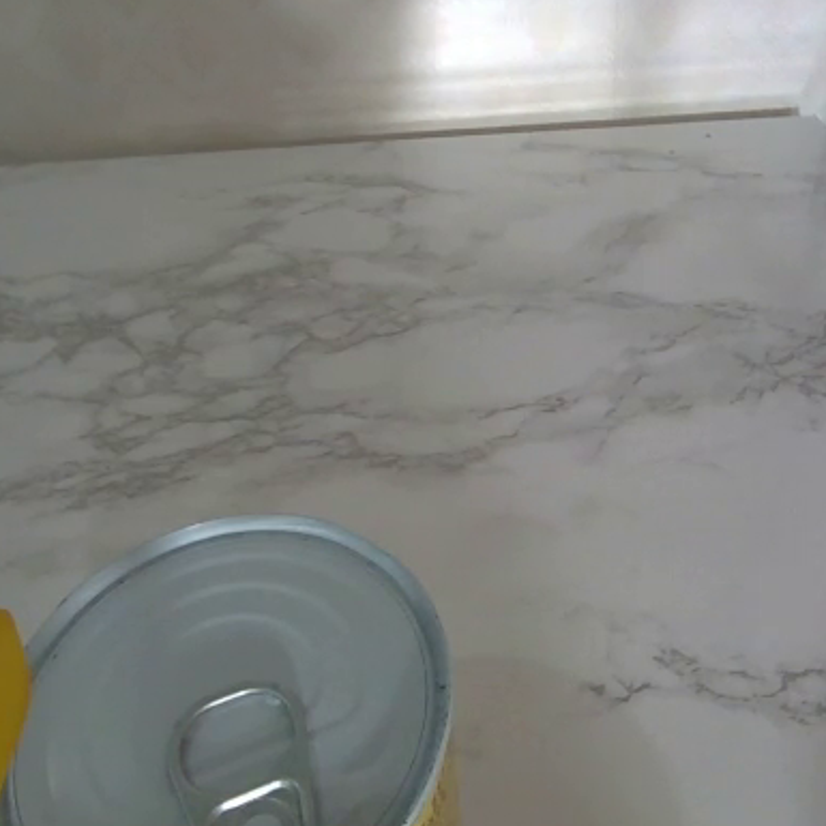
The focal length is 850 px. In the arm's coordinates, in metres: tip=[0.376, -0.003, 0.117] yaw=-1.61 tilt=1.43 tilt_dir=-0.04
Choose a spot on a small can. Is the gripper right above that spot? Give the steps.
Small can: at (243, 681)
Going straight down, the gripper lands: below the picture
Offset right in the picture ~ -0.034 m
Offset up in the picture ~ 0.027 m
Picture right, in the arm's axes = (cos(yaw), sin(yaw)) = (cos(-1.61), sin(-1.61)) = (-0.039, -0.999)
Picture up, in the arm's axes = (-sin(yaw), cos(yaw)) = (0.999, -0.039)
Move = offset right * picture right + offset up * picture up = -0.034 * (-0.039, -0.999) + 0.027 * (0.999, -0.039) = (0.028, 0.033) m
Target = tip + move = (0.376, -0.003) + (0.028, 0.033) = (0.404, 0.030) m
Length of the move = sqrt(0.028**2 + 0.033**2) = 0.043 m
Lined up (within 0.02 m)? 0.043 >= 0.02, so no
